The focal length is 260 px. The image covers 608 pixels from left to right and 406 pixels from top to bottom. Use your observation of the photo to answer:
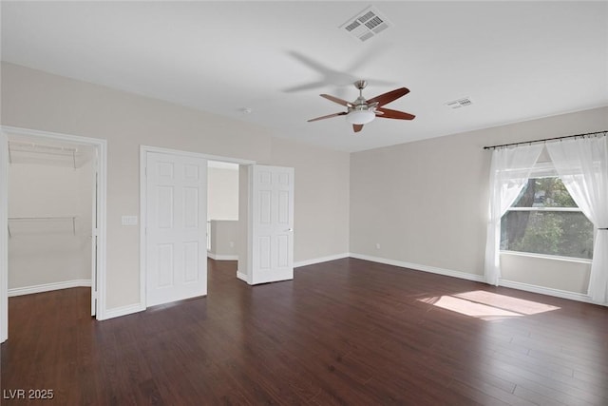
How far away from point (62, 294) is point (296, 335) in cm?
385

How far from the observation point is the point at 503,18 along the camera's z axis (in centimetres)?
203

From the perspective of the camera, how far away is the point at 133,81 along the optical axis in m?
3.11

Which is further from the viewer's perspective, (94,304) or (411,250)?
(411,250)

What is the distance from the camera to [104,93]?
324 centimetres

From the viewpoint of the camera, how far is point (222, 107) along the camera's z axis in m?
3.91

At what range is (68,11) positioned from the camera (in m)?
1.99

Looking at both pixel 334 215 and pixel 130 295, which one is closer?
pixel 130 295

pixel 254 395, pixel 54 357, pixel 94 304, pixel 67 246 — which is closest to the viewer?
pixel 254 395

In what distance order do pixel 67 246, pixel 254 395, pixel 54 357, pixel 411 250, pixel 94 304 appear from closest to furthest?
pixel 254 395, pixel 54 357, pixel 94 304, pixel 67 246, pixel 411 250

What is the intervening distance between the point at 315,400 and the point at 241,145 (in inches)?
148

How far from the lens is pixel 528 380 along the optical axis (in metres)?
2.15

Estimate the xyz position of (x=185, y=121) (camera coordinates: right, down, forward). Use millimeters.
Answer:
(-1787, -1234, 3871)

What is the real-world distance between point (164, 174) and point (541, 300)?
19.7 ft

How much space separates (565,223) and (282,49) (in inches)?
200

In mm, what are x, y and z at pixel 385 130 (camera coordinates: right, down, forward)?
(1609, -1430, 5074)

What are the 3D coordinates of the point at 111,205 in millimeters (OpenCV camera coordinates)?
(-2474, 37, 3295)

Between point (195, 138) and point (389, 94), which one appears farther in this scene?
point (195, 138)

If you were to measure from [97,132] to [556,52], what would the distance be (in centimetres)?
509

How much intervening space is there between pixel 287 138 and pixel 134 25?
150 inches

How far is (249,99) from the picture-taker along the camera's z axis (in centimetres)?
359

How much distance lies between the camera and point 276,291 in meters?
4.39

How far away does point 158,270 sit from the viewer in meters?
3.68
